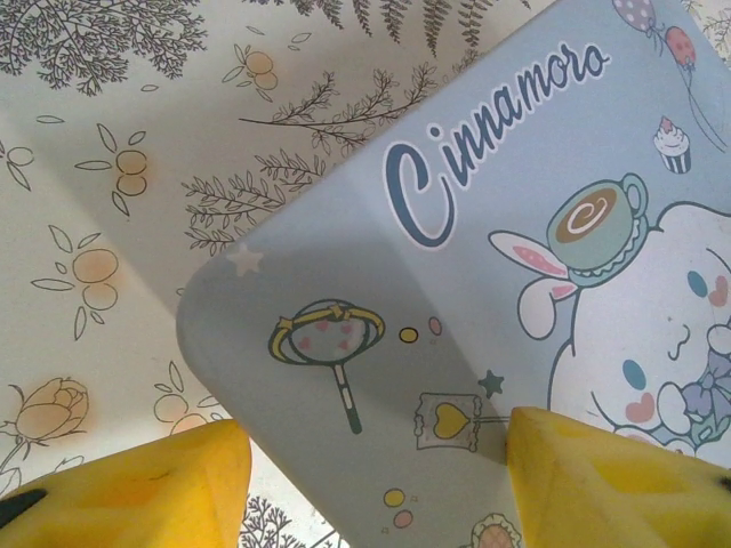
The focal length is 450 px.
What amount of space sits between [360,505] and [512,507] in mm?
34

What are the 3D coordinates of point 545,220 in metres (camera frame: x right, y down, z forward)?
(0.043, -0.013, 0.108)

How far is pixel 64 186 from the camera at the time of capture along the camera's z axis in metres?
0.142

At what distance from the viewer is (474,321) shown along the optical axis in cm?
9.8

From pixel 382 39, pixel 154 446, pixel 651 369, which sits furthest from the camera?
pixel 382 39

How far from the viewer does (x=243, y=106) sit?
16.6cm

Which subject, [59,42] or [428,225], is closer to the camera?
[428,225]

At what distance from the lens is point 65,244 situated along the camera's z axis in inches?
5.50

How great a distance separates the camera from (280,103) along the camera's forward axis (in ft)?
0.561

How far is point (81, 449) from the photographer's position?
0.131 m

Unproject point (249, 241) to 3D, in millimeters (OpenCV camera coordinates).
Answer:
(-23, -6, 84)

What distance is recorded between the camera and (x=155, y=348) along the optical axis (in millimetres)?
142

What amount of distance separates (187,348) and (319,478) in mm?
35

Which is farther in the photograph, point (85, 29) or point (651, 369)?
point (85, 29)

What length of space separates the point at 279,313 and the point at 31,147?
0.389 feet

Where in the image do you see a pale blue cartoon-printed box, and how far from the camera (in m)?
(457, 285), 0.097 m

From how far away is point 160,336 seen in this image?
143 millimetres
